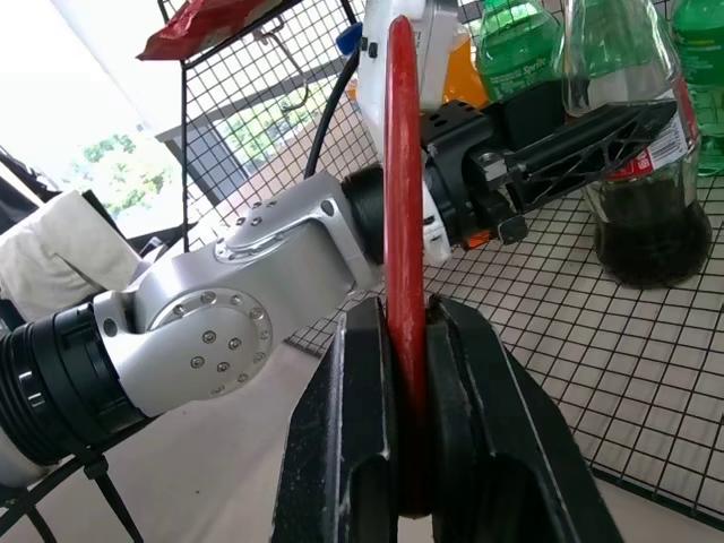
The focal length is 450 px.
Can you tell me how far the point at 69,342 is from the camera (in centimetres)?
17.3

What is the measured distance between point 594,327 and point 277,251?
17.6 centimetres

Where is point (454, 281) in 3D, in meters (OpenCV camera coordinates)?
(0.069, 0.008, 0.313)

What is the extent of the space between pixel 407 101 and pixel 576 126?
11.5 centimetres

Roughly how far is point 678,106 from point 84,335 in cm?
26.0

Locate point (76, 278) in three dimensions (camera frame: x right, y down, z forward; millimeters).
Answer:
(-664, 23, 1041)

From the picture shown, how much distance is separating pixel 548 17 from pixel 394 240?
278mm

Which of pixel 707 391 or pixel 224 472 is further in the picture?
pixel 224 472

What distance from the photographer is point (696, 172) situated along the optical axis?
205 millimetres

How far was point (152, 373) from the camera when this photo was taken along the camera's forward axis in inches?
6.84

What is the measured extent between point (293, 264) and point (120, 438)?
111mm

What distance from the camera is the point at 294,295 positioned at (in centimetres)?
18.7

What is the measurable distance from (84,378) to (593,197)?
0.814 feet

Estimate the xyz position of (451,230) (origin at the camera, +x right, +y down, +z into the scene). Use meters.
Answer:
(0.038, -0.016, 0.179)

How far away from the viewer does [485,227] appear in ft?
0.582

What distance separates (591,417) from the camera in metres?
0.205

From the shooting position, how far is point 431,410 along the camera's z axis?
0.218 feet

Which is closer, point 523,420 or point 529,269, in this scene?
point 523,420

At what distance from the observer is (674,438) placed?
18.3 centimetres

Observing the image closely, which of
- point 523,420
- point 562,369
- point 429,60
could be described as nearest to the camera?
point 523,420

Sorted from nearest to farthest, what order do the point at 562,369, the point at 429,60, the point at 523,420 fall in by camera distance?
the point at 523,420, the point at 429,60, the point at 562,369

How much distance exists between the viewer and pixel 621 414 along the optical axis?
200mm
